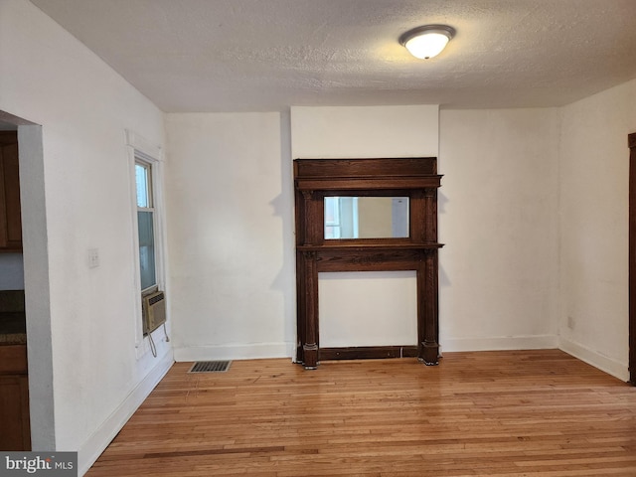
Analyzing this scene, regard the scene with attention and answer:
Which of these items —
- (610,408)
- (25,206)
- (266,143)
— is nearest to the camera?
(25,206)

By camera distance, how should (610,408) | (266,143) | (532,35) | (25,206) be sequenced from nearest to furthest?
(25,206) → (532,35) → (610,408) → (266,143)

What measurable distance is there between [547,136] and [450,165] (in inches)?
42.6

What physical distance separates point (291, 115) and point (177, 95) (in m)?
1.06

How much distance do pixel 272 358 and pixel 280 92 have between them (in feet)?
8.65

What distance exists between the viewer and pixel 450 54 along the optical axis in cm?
255

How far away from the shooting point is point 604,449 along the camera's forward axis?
235 centimetres

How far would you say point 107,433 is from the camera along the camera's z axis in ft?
8.21

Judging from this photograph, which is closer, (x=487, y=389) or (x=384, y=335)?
(x=487, y=389)

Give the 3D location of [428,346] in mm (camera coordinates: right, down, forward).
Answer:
(1091, 1061, 3682)

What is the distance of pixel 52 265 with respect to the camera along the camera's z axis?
6.48 feet

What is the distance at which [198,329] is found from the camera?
395 centimetres

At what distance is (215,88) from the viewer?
3137 millimetres

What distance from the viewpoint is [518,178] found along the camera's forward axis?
157 inches

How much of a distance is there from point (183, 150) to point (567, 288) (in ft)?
14.0

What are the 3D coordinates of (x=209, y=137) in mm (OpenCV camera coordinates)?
(-1122, -1040, 3857)

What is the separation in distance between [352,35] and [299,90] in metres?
1.03

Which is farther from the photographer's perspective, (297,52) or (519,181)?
(519,181)

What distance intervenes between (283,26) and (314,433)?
8.52 feet

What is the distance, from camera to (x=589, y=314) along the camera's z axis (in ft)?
12.0

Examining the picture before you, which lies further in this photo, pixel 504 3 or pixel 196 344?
pixel 196 344

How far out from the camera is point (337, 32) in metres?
2.23

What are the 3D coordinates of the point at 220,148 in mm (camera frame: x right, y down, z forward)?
(-1012, -930, 3867)
